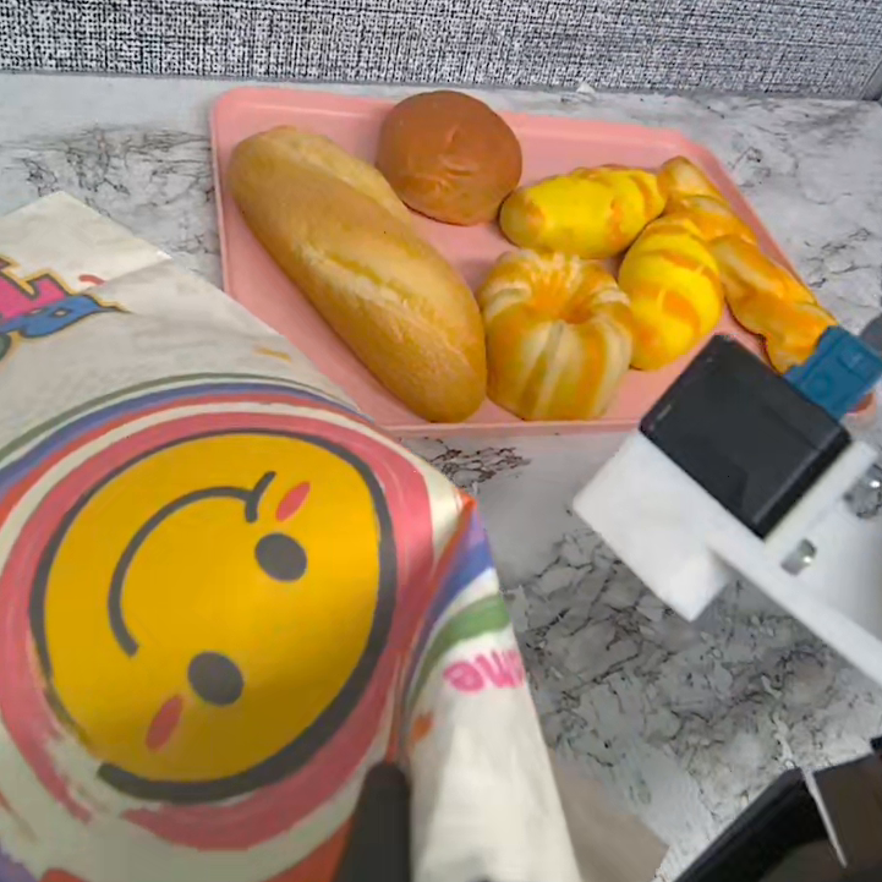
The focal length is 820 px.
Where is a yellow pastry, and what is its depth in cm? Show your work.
Location: (558, 322)
Opposite edges: (555, 252), (555, 418)
Size in pixels = 418 - 252 = 166 px
Physical size ≈ 8.5 cm
Distance = focal length · physical size / size in pixels = 820 · 8.5 / 166 = 42.0 cm
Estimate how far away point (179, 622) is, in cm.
11.3
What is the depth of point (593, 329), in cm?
41.2
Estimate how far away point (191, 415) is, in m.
0.14
